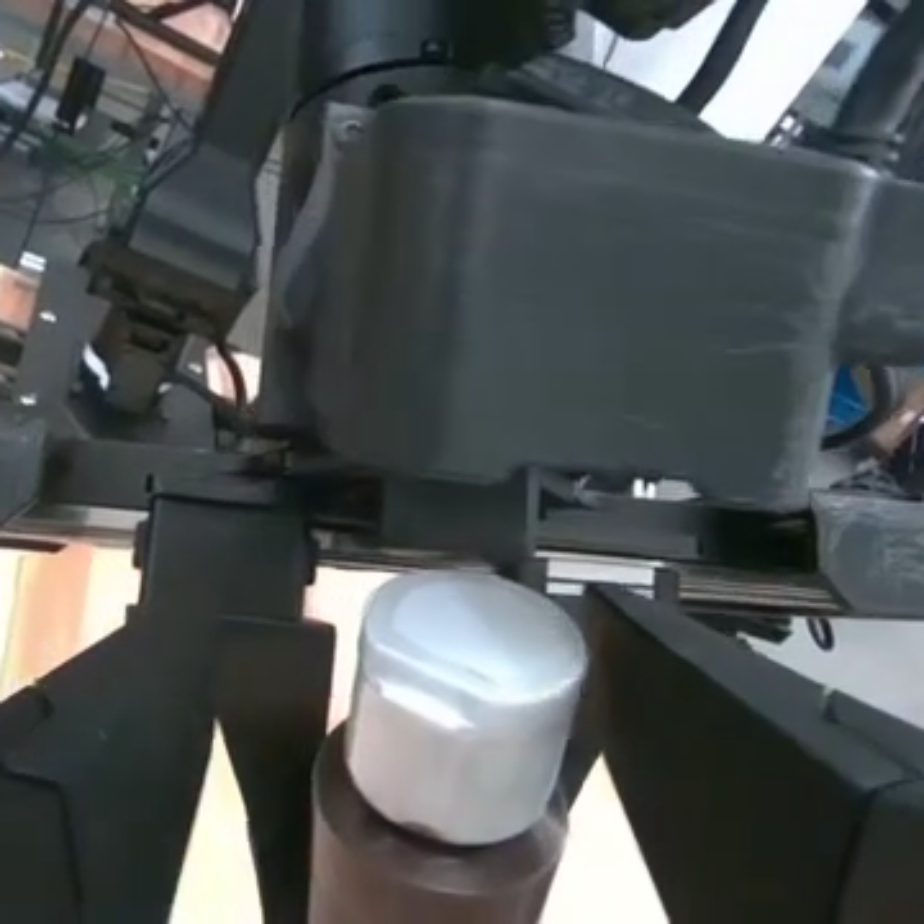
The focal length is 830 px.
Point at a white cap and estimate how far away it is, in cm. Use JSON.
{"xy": [470, 642], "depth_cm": 9.3}
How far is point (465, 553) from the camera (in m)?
0.131
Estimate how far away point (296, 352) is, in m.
0.127
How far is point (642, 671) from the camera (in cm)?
8.9
